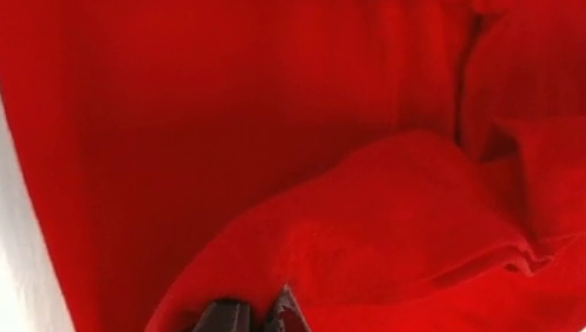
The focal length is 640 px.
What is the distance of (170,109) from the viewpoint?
186 mm

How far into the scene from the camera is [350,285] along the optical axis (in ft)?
0.55

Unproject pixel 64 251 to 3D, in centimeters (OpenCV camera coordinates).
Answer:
(-6.6, 2.4, 17.8)

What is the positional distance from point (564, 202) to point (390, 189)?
0.07m

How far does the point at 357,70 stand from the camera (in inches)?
8.57

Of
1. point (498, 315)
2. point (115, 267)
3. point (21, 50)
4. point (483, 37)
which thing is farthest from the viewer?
point (498, 315)

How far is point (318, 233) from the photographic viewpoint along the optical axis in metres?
0.15

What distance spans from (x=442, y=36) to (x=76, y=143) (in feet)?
0.44

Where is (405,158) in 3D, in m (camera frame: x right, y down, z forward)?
(0.033, -0.002, 0.196)

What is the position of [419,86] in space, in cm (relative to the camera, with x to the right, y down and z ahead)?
(4.5, -2.8, 23.5)

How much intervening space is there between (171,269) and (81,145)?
0.158 ft

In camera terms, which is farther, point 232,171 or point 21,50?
point 232,171

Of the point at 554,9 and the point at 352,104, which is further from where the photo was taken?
the point at 554,9

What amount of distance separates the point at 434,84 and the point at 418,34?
20 millimetres

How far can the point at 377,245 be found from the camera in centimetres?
16.8

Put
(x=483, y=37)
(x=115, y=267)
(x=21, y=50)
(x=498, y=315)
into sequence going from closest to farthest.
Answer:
(x=21, y=50) < (x=115, y=267) < (x=483, y=37) < (x=498, y=315)

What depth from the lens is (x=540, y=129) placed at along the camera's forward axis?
22.1 centimetres

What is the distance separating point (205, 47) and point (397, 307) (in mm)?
125

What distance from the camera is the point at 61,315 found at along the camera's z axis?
18.7cm

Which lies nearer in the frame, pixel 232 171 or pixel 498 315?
pixel 232 171

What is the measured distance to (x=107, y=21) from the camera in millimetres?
170

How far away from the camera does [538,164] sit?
0.702 ft

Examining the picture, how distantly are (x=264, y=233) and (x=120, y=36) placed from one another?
71 millimetres
